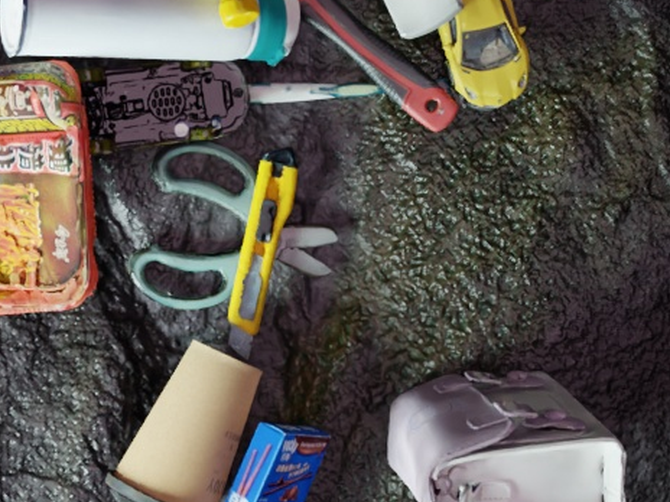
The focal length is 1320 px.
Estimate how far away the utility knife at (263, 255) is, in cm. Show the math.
Opposite edges: (283, 149), (239, 356)
Physical size across the line of sight ≈ 16.8 cm
Size in pixels = √((283 - 239)² + (356 - 149)²) = 212 px
Depth = focal length × physical size / size in pixels = 1320 × 16.8 / 212 = 104.6 cm
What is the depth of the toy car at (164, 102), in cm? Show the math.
Opposite edges: (86, 109), (248, 86)
Physical size across the line of sight ≈ 13.0 cm
Size in pixels = √((248 - 86)² + (109 - 86)²) = 164 px
Depth = focal length × physical size / size in pixels = 1320 × 13.0 / 164 = 104.6 cm
